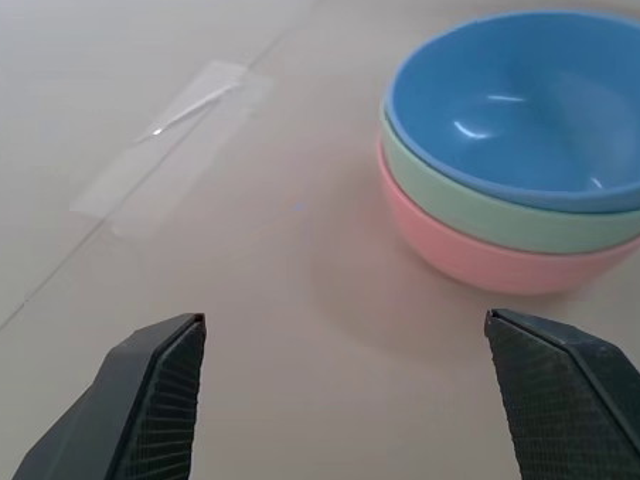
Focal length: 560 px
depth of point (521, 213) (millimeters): 226
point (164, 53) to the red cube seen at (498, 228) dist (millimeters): Not in view
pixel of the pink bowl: (509, 258)
